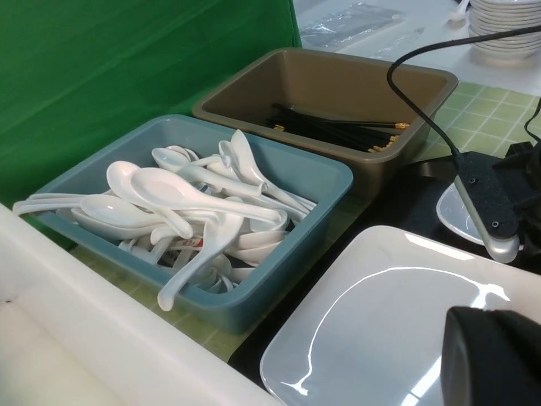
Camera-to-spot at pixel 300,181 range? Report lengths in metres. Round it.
0.60
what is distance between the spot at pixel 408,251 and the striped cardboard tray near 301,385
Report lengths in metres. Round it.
not in view
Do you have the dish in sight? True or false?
true
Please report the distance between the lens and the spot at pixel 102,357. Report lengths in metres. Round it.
0.43
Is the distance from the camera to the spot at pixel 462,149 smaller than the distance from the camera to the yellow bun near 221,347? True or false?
not in frame
